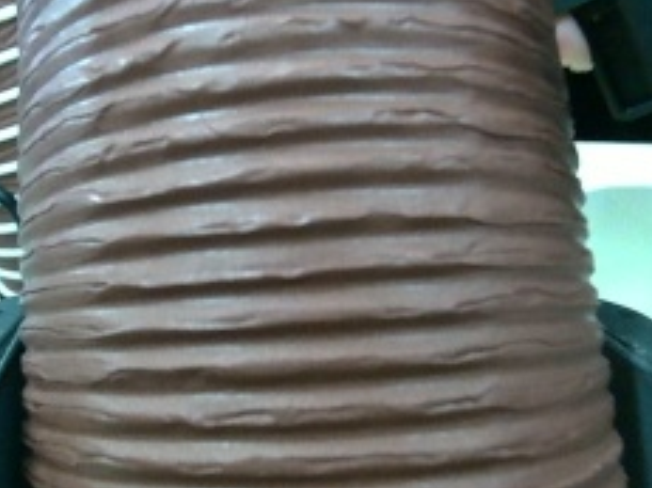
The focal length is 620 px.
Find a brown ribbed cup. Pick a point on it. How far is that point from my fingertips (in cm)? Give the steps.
Where the fingertips would meet: at (300, 320), depth ≈ 11.4 cm
Brown ribbed cup: at (320, 435), depth ≈ 5.2 cm
Forward = object depth - fingertip depth = 5.2 - 11.4 = -6.2 cm
Right of the fingertips ≈ -0.3 cm
Down from the fingertips ≈ 0.6 cm
Straight-line distance = √(forward² + right² + down²) = √((-6.2)² + (-0.3)² + 0.6²) = 6.2 cm
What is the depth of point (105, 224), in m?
0.061
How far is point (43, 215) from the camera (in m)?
0.068
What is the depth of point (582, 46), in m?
0.139
